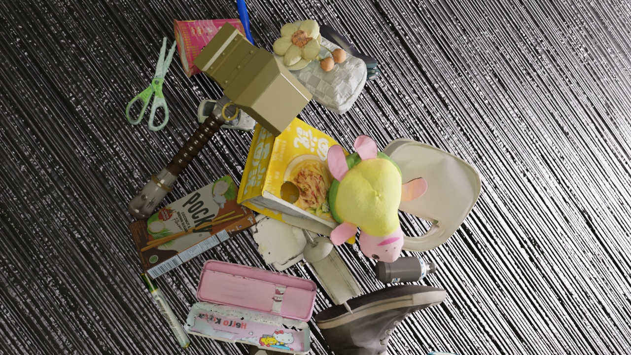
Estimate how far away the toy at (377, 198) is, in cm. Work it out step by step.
Edge pixels: (371, 137), (371, 258)
Real size across the view ≈ 20.0 cm
Size in the image = 258 − 137 = 121 px
Focal length ≈ 450 px
Distance from the camera = focal length × real size ÷ size in the image = 450 × 20.0 ÷ 121 = 74.4 cm
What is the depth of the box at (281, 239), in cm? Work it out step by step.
Edge pixels: (250, 228), (304, 247)
Real size across the view ≈ 9.8 cm
Size in the image = √((304 − 250)² + (247 − 228)²) = 57 px
Distance from the camera = focal length × real size ÷ size in the image = 450 × 9.8 ÷ 57 = 77.4 cm
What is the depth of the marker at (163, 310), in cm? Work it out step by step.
Edge pixels: (144, 273), (187, 347)
Real size across the view ≈ 14.4 cm
Size in the image = √((187 − 144)² + (347 − 273)²) = 86 px
Distance from the camera = focal length × real size ÷ size in the image = 450 × 14.4 ÷ 86 = 75.3 cm
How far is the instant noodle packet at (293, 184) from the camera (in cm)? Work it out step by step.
Edge pixels: (297, 118), (297, 227)
Real size across the view ≈ 18.6 cm
Size in the image = 227 − 118 = 109 px
Distance from the camera = focal length × real size ÷ size in the image = 450 × 18.6 ÷ 109 = 76.8 cm
